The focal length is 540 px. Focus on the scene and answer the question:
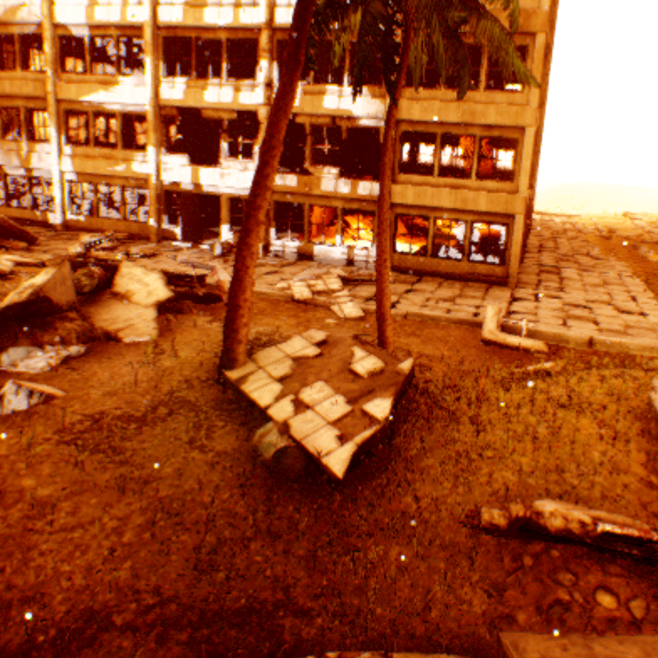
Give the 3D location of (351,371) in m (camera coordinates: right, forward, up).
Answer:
(0.46, 9.83, -0.72)

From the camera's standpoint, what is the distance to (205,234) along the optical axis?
81.7 feet

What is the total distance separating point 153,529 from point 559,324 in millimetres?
11943

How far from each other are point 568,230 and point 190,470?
110 ft

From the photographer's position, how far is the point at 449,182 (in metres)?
18.6

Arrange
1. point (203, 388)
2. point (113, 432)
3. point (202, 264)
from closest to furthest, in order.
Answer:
point (113, 432) < point (203, 388) < point (202, 264)

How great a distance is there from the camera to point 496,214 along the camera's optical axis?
59.9ft

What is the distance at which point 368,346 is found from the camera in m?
10.5

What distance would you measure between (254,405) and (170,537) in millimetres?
3082

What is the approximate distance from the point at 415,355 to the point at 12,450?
23.4 feet

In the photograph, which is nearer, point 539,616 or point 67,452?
point 539,616

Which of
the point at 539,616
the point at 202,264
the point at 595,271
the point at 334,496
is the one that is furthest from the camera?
the point at 595,271

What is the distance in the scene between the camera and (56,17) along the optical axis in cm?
2258

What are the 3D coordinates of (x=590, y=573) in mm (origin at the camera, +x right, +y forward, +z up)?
(2593, 5295, -2382)

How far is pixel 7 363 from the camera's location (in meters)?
10.3

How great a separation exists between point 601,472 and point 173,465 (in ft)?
19.0

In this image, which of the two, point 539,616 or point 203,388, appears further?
point 203,388

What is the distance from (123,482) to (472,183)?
14947mm

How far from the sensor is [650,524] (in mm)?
5915

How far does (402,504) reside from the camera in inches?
288

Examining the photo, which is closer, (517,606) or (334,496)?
(517,606)

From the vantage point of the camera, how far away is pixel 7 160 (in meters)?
25.7

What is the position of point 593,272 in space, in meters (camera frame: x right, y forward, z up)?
(11.51, 21.90, 2.46)
